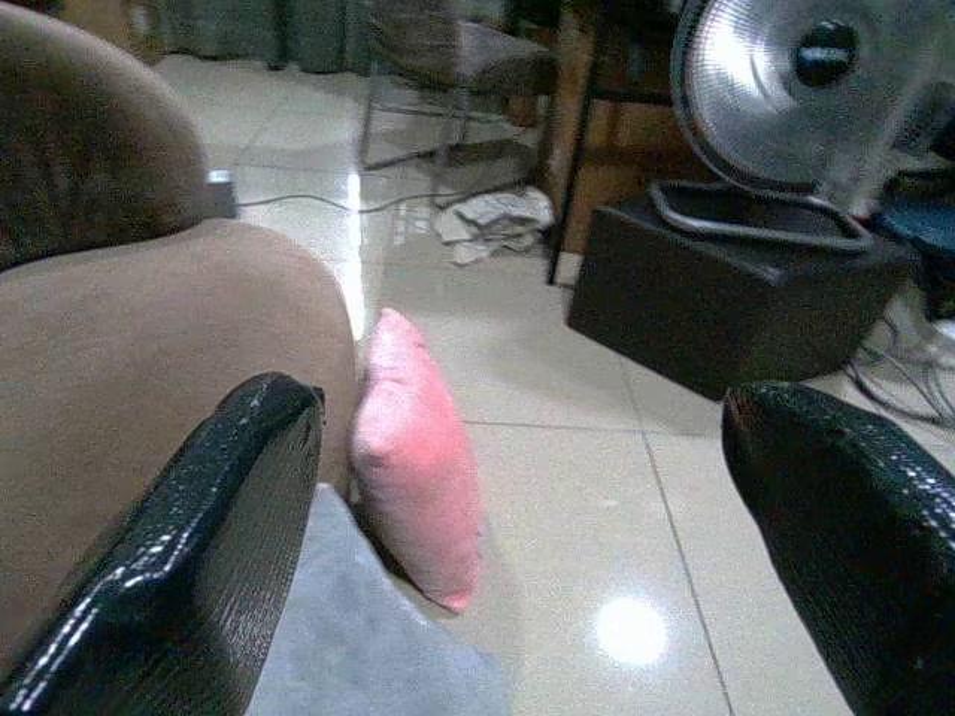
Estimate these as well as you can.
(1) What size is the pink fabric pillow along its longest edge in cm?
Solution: Approximately 40.1 cm.
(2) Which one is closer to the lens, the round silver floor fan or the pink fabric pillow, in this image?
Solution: The pink fabric pillow.
